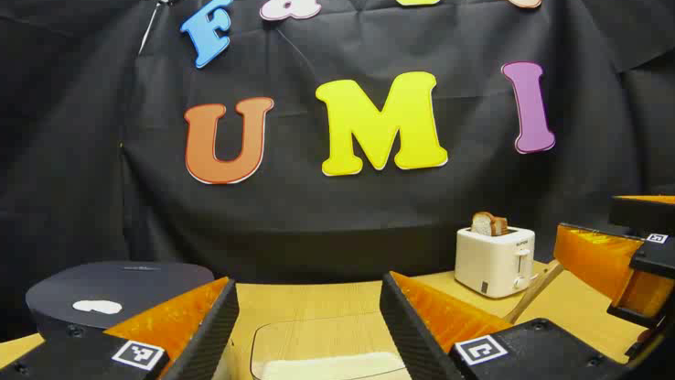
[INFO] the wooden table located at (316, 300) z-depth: 66 centimeters.
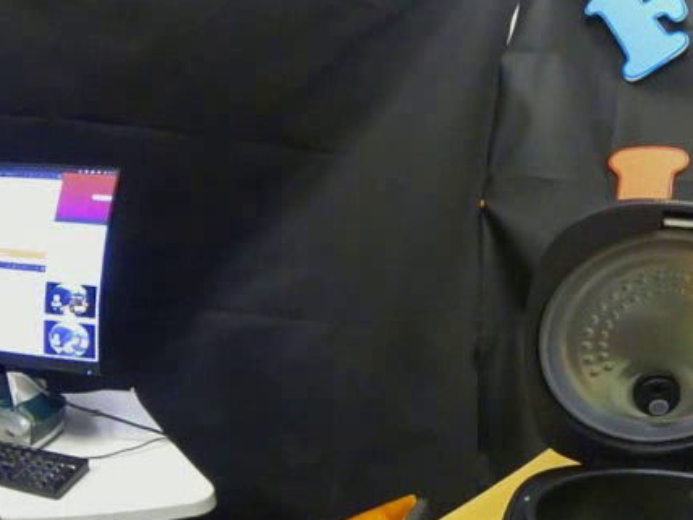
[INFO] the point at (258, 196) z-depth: 95 centimeters.
